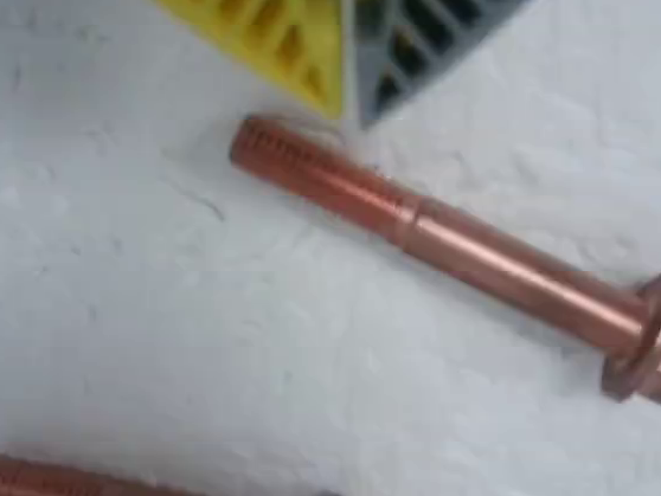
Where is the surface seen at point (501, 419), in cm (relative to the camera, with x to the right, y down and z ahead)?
(4.6, 4.6, 14.8)

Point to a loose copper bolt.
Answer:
(464, 251)

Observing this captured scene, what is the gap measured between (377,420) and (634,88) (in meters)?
0.109

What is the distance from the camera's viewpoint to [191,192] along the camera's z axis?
0.144 meters

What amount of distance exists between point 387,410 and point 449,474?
2.3 cm

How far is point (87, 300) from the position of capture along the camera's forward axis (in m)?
0.146

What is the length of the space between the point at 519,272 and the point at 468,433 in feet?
0.152

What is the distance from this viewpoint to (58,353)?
14.8 centimetres

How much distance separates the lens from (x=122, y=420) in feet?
0.489

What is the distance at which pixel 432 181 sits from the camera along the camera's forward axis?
0.141 metres

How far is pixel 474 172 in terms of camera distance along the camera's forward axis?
0.140 meters

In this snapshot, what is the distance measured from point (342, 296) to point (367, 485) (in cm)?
5.1

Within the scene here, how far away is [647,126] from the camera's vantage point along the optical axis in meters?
0.137

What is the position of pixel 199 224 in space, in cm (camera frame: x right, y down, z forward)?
(-3.5, -0.6, 14.5)

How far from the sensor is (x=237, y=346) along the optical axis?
14.8 centimetres
